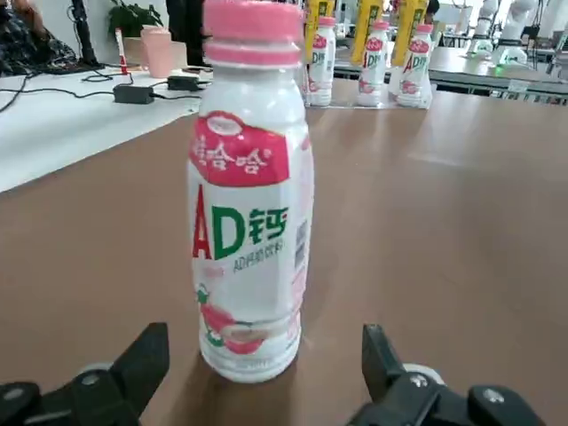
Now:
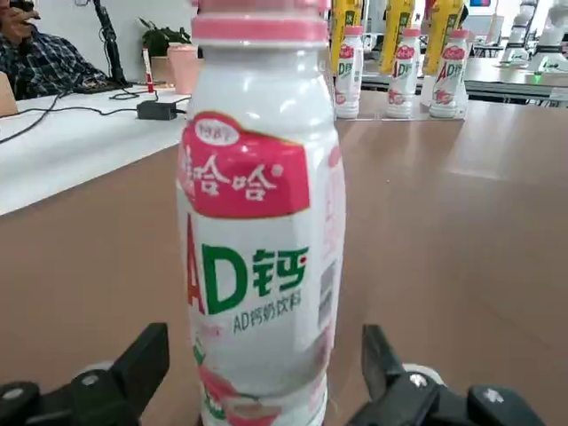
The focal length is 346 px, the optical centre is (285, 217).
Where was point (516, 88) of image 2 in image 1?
[478, 79]
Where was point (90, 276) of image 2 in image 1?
[91, 248]
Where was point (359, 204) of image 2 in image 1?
[330, 185]
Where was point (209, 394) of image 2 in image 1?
[210, 327]
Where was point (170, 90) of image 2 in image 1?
[145, 74]
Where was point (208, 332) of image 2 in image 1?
[213, 273]
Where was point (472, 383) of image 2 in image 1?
[415, 324]
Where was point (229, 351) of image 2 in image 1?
[229, 287]
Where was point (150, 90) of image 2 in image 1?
[124, 72]
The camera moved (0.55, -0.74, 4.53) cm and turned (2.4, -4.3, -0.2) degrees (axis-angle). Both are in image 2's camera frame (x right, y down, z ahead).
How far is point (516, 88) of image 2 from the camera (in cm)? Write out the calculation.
Same point in image 1: (478, 79)
Lens distortion: small
Corrected for the turn = (478, 79) rotated by (-2.4, 4.3, 0.2) degrees = (511, 90)
Disparity in x = 511 - 516 = -5 px, too small to triangulate
Depth ≈ 159.1 cm
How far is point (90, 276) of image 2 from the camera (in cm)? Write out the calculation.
Same point in image 1: (91, 248)
Lens distortion: small
Corrected for the turn = (91, 248) rotated by (-2.4, 4.3, 0.2) degrees = (123, 261)
Disparity in x = 123 - 90 = 33 px
Pixels from centre = 123 - 285 = -162 px
Depth = (focal length · move right - pixels from centre · move ahead) / disparity = (346 · 0.55 - (-162) · 4.53) / 33 = (190.3 - (-733.86)) / 33 = 924.16 / 33 = 28.0 cm
